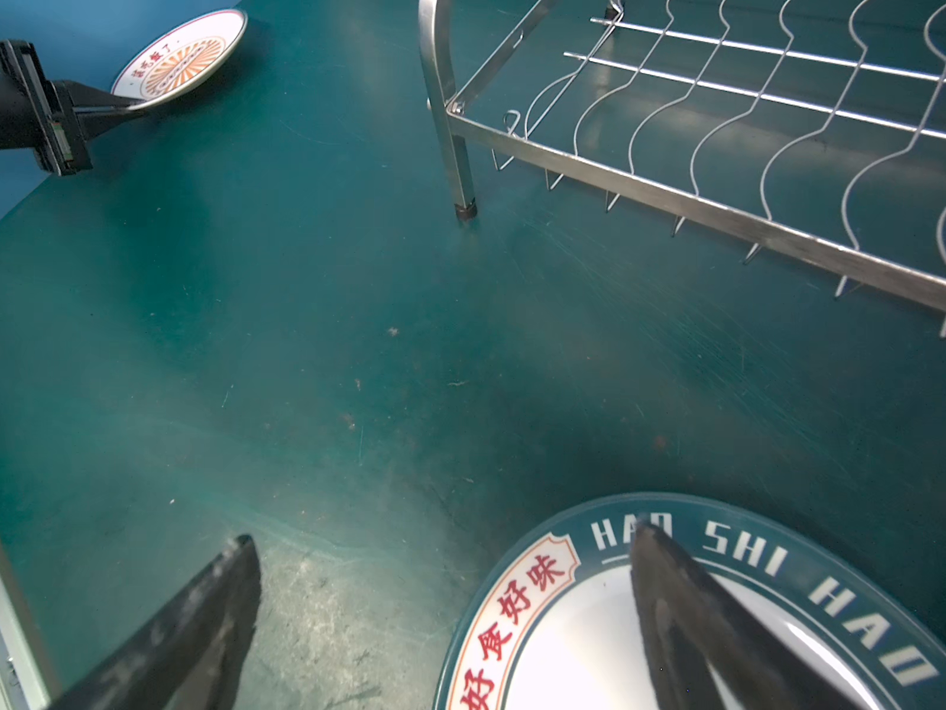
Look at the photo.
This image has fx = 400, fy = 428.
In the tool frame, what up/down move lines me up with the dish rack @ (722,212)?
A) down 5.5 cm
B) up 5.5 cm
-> B
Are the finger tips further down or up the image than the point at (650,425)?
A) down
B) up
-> A
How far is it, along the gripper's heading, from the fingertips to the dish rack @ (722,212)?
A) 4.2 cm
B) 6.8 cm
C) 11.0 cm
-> C
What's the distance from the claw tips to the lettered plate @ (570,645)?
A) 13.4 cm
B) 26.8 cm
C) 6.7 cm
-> A
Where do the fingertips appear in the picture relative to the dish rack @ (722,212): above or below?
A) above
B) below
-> B
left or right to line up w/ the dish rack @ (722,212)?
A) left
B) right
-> B
